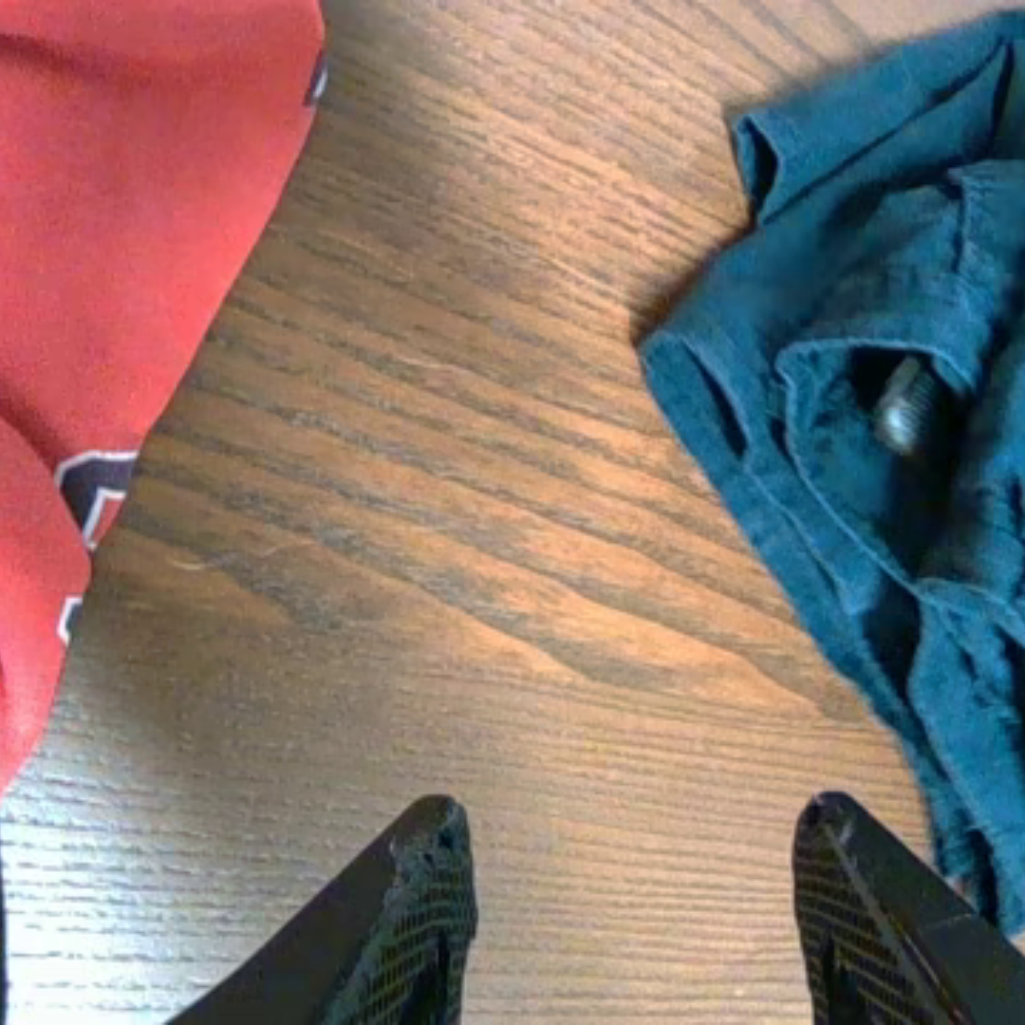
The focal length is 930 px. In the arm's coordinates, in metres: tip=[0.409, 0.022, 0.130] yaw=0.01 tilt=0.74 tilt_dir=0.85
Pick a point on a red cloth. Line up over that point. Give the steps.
Red cloth: at (7, 160)
Spot straight below the gripper: (318, 694)
Error right in the picture ≈ -0.065 m
Error up in the picture ≈ 0.103 m
Picture right, in the arm's axes = (cos(yaw), sin(yaw)) = (cos(0.01), sin(0.01)) = (1.000, 0.010)
Picture up, in the arm's axes = (-sin(yaw), cos(yaw)) = (-0.010, 1.000)
Move = error right × picture right + error up × picture up = -0.065 × (1.000, 0.010) + 0.103 × (-0.010, 1.000) = (-0.066, 0.102) m
Target = tip + move = (0.409, 0.022) + (-0.066, 0.102) = (0.343, 0.124) m
Distance to move = √((-0.066)² + 0.102²) = 0.121 m
Lined up to begin with (within 0.02 m)? 0.121 ≥ 0.02, so no
